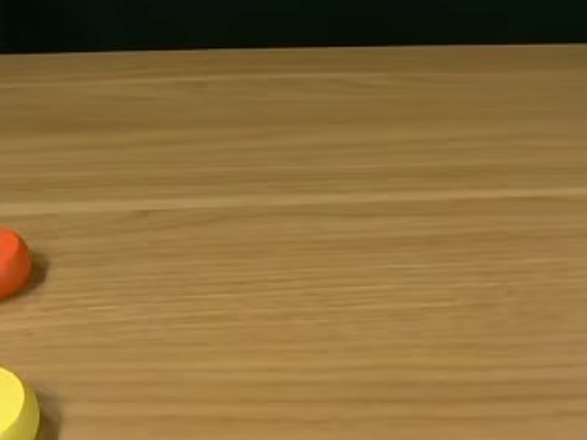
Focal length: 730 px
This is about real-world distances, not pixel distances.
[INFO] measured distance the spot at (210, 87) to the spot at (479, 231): 23.9 cm
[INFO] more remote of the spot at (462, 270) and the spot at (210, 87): the spot at (210, 87)
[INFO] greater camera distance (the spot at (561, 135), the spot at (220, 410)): the spot at (561, 135)
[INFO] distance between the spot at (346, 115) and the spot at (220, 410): 27.2 cm
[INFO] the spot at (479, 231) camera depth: 39.8 cm
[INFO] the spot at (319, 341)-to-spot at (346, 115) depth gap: 18.4 cm
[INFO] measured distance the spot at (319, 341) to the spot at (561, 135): 25.8 cm
